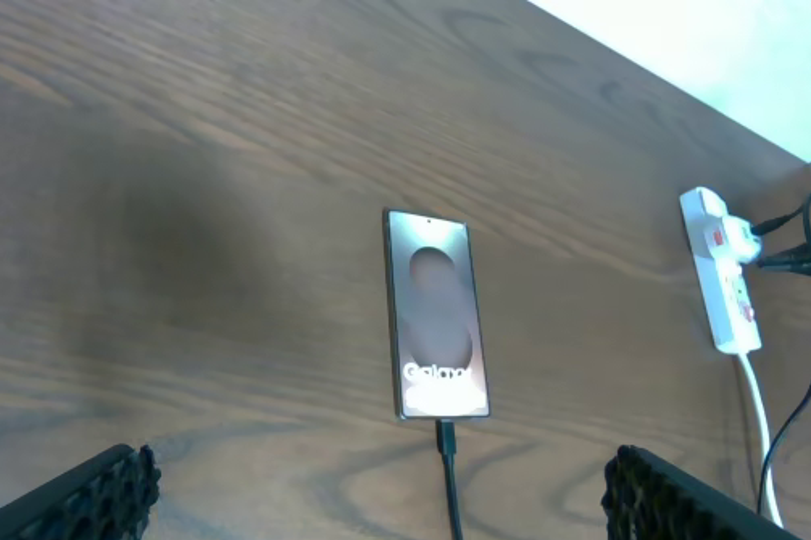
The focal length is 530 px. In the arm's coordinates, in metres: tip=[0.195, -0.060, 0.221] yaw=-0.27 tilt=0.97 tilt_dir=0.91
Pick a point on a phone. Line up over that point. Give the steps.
Phone: pixel (436, 315)
Spot straight below the gripper: (170, 500)
Error right in the image ≈ 0.170 m
Error up in the image ≈ 0.136 m
Image right, in the arm's axes = (cos(yaw), sin(yaw)) = (cos(-0.27), sin(-0.27)) = (0.964, -0.267)
Image up, in the arm's axes = (-sin(yaw), cos(yaw)) = (0.267, 0.964)
Move = error right × image right + error up × image up = 0.170 × (0.964, -0.267) + 0.136 × (0.267, 0.964) = (0.200, 0.086) m
Goal = tip + move = (0.195, -0.060) + (0.200, 0.086) = (0.395, 0.026) m
Distance to move = √(0.200² + 0.086²) = 0.218 m
Lined up already (within 0.02 m)? 0.218 ≥ 0.02, so no
